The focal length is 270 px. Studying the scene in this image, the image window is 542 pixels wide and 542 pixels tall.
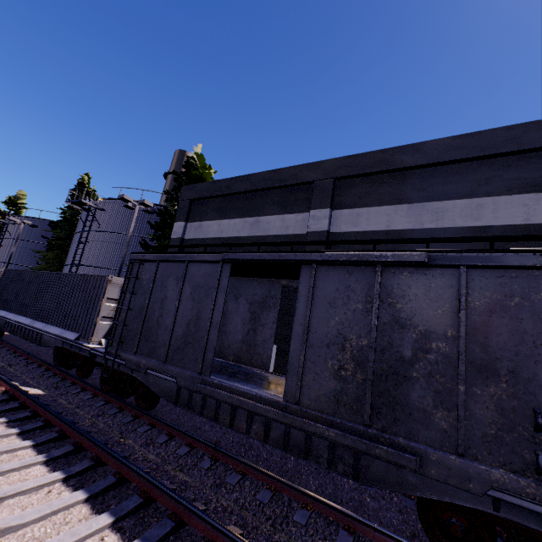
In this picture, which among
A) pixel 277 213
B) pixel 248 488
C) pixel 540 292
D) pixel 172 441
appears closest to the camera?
pixel 540 292

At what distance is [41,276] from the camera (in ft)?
45.6

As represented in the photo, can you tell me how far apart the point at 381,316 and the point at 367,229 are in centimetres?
658

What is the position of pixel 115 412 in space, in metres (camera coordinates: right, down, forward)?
(-4.60, 4.17, 8.02)

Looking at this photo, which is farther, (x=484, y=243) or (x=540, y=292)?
(x=484, y=243)

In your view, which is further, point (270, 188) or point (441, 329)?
point (270, 188)

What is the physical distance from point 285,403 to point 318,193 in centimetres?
928

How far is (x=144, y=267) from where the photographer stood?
9.01m

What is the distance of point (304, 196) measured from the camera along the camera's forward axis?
12.8m

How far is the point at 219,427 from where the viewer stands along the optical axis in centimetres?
816

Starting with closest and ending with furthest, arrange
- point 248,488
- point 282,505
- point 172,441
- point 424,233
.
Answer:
point 282,505
point 248,488
point 172,441
point 424,233

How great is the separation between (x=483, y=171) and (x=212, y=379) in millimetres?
11006

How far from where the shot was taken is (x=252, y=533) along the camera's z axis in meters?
4.35

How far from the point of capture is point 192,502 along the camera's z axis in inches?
179

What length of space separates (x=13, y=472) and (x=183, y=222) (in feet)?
43.7

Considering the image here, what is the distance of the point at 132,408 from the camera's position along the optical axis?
26.7ft

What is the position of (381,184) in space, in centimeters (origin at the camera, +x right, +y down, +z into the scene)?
(451, -354, 1105)

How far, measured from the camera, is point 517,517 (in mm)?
3688

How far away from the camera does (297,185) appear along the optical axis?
13.1 meters

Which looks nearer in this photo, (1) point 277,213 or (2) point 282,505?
(2) point 282,505

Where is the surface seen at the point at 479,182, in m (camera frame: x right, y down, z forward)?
(7.19, -3.05, 9.33)

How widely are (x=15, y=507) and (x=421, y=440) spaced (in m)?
6.21

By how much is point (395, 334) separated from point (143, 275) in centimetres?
766
